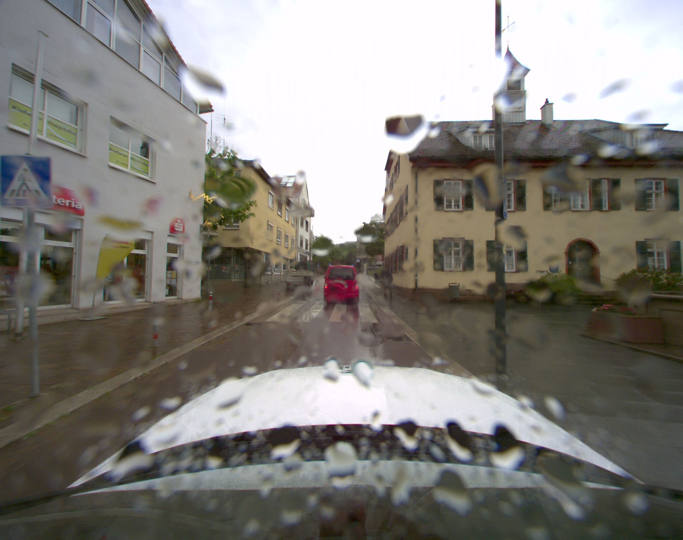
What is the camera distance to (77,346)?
7497mm

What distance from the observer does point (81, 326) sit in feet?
24.8

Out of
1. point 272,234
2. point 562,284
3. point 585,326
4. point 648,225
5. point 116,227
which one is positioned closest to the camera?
point 585,326

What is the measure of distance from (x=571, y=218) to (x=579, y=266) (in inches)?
117

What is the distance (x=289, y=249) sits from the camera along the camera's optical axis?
34107 mm

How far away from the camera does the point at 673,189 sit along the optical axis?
12570 millimetres

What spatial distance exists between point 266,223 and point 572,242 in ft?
76.5

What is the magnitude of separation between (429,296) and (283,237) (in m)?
22.5

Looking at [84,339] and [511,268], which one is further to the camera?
[511,268]

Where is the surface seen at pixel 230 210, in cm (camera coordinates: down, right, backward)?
(-324, -660, -1456)

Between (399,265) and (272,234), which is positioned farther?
(272,234)

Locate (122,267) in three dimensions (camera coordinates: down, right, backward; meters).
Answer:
(-0.03, -7.77, -8.89)

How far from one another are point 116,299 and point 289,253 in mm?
25443

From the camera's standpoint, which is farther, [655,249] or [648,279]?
[655,249]

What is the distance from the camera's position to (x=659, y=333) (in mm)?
5042

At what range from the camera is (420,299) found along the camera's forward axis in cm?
1280

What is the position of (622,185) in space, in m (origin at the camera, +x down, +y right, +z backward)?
(-4.11, 13.82, -12.79)

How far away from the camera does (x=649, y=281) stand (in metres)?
11.4

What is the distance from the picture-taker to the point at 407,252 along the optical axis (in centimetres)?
1372

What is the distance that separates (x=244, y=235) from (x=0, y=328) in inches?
635

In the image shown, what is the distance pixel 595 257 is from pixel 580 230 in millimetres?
1560

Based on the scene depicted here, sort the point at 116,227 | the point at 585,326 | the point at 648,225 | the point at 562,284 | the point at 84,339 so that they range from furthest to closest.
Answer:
the point at 648,225
the point at 562,284
the point at 116,227
the point at 84,339
the point at 585,326

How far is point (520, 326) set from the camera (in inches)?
494
